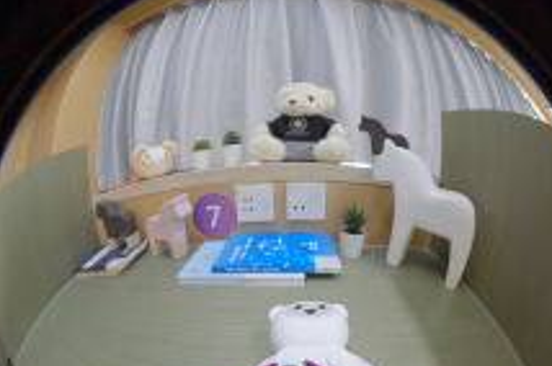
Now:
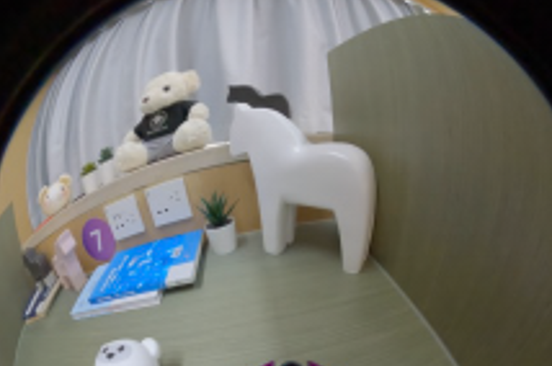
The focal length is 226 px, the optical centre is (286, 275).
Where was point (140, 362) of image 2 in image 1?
[340, 321]
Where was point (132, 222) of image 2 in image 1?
[264, 209]
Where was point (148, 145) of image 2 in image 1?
[286, 144]
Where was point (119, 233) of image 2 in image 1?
[245, 215]
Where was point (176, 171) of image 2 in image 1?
[320, 177]
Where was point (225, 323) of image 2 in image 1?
[374, 308]
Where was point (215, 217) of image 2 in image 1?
[354, 225]
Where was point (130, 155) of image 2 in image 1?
[269, 148]
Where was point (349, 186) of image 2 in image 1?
[463, 225]
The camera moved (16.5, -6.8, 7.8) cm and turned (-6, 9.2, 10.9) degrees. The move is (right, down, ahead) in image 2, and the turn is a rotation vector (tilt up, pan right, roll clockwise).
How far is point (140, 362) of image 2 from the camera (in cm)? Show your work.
Match in image 1: (340, 321)
Lens distortion: too large to triangulate
Depth by eye ≈ 16.7 cm
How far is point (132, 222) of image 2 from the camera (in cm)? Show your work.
Match in image 1: (264, 209)
Lens distortion: too large to triangulate
Depth by eye ≈ 38.8 cm
